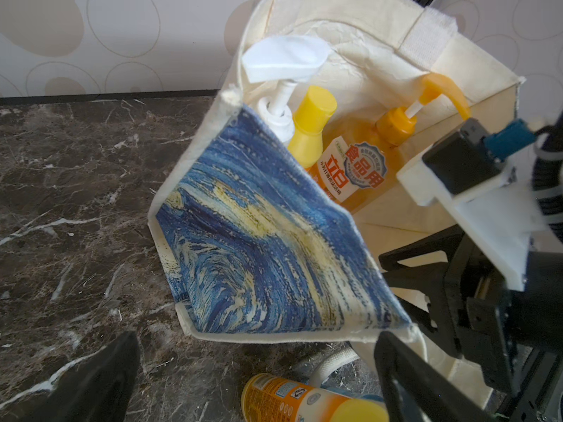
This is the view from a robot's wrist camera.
[INFO] farther from camera (the spot at 463,176 vs the spot at 215,343): The spot at 215,343
[INFO] the spot at 64,300 depth (from camera): 24.8 centimetres
[INFO] depth reading for the spot at 257,220: 14.6 centimetres
[INFO] depth of the spot at 231,390: 28.4 centimetres
[INFO] camera-to-spot at 68,32 distance: 31.7 centimetres
[INFO] the spot at 465,187 depth: 15.1 centimetres
